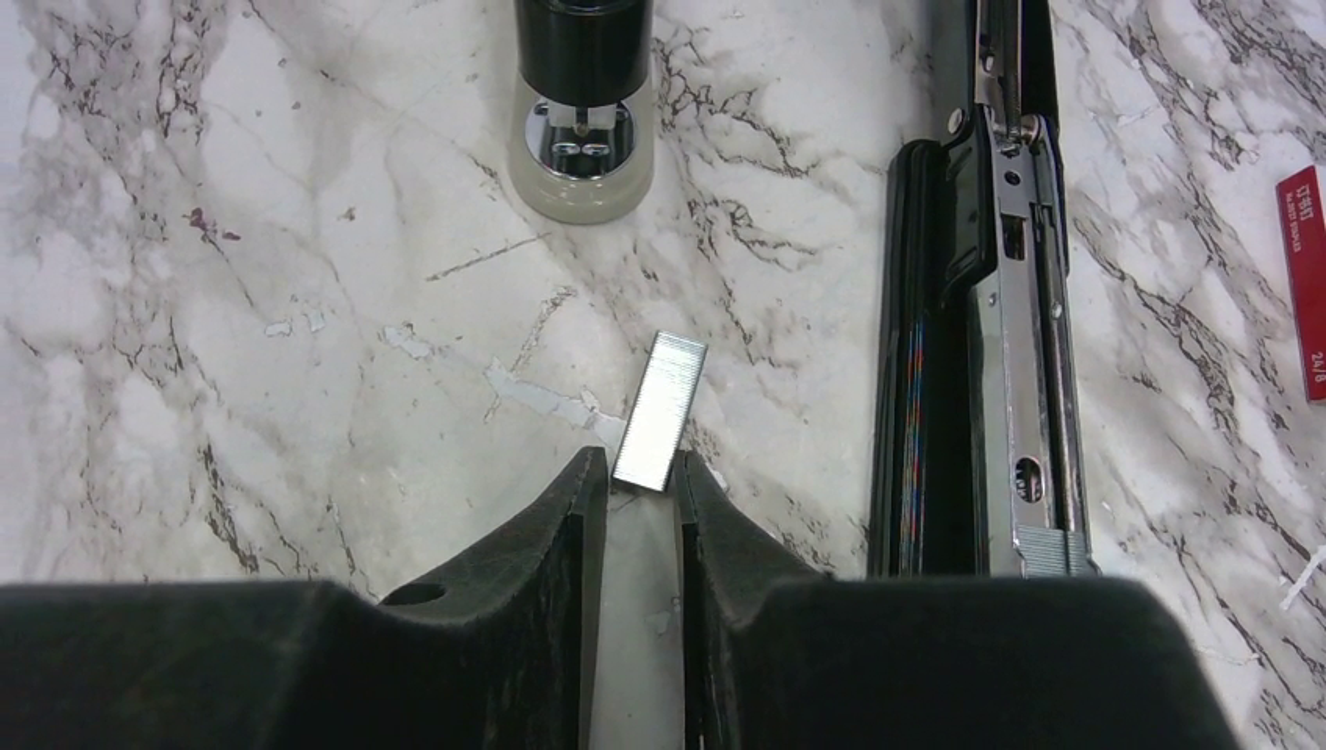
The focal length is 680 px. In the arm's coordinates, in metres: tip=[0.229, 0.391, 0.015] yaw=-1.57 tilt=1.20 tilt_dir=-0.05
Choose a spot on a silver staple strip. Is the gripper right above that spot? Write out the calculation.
Silver staple strip: at (674, 366)
Spot straight below the gripper: (641, 468)
Gap right in the picture ≈ 0.007 m
Gap up in the picture ≈ 0.025 m
Picture right, in the arm's axes = (cos(yaw), sin(yaw)) = (cos(-1.57), sin(-1.57)) = (0.001, -1.000)
Picture up, in the arm's axes = (-sin(yaw), cos(yaw)) = (1.000, 0.001)
Move = gap right × picture right + gap up × picture up = 0.007 × (0.001, -1.000) + 0.025 × (1.000, 0.001) = (0.025, -0.007) m
New position = tip + move = (0.229, 0.391) + (0.025, -0.007) = (0.254, 0.384) m
Distance to move = √(0.025² + (-0.007)²) = 0.026 m
Lined up (within 0.02 m)? 0.026 ≥ 0.02, so no
